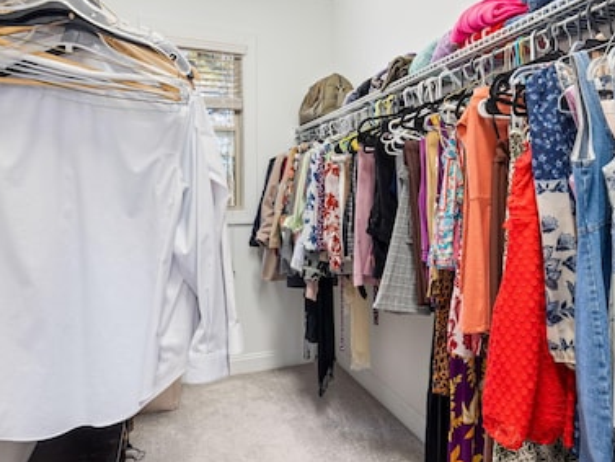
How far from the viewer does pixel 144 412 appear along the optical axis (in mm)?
2810

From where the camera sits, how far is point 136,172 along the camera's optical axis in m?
1.07

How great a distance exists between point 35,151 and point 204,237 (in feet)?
1.28

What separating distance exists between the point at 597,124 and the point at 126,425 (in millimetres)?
2350

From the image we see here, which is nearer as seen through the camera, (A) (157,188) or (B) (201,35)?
(A) (157,188)

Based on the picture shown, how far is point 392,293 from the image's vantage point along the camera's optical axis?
147cm

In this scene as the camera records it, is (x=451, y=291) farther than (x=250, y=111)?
No

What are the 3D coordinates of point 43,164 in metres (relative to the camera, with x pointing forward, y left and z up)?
(0.99, 0.54, 0.14)

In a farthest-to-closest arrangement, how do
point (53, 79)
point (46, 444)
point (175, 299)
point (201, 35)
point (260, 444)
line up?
point (201, 35)
point (260, 444)
point (46, 444)
point (175, 299)
point (53, 79)

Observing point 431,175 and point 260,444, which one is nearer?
point 431,175

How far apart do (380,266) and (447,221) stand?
1.87 feet

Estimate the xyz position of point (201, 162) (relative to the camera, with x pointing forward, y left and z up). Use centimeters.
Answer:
(114, 26, 18)

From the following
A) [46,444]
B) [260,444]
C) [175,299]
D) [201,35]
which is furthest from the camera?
[201,35]

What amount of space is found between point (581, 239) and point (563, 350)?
221 mm

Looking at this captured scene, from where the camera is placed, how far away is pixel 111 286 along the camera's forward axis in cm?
106

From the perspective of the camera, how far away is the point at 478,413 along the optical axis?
3.95 feet

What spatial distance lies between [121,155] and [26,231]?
0.24 metres

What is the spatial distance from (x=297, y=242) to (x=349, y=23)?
1770 mm

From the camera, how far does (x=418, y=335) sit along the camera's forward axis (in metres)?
2.28

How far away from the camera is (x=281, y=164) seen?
299 centimetres

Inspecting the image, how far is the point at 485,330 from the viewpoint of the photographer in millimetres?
1007

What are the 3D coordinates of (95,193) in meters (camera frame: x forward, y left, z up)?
(1.05, 0.46, 0.09)

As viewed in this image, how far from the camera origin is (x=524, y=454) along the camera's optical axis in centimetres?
96
